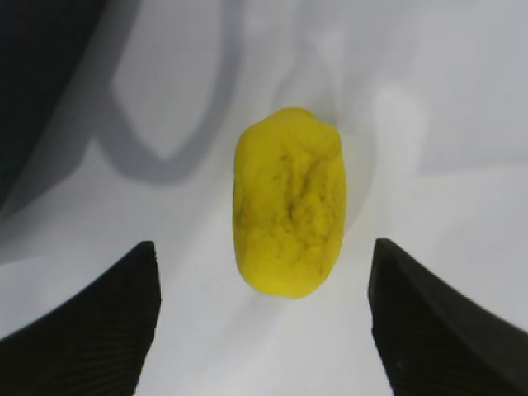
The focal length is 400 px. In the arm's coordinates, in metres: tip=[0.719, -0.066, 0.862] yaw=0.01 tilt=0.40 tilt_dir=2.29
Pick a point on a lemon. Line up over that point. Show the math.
Lemon: pixel (289, 202)
Going straight down, the gripper lands at: (274, 251)
Error right in the image ≈ 0.005 m
Error up in the image ≈ 0.016 m
Image right, in the arm's axes = (cos(yaw), sin(yaw)) = (cos(0.01), sin(0.01)) = (1.000, 0.010)
Image up, in the arm's axes = (-sin(yaw), cos(yaw)) = (-0.010, 1.000)
Move = error right × image right + error up × image up = 0.005 × (1.000, 0.010) + 0.016 × (-0.010, 1.000) = (0.005, 0.016) m
New position = tip + move = (0.719, -0.066) + (0.005, 0.016) = (0.724, -0.050) m
Length of the move = √(0.005² + 0.016²) = 0.017 m
Lined up before the move (within 0.02 m)? 0.017 < 0.02, so yes
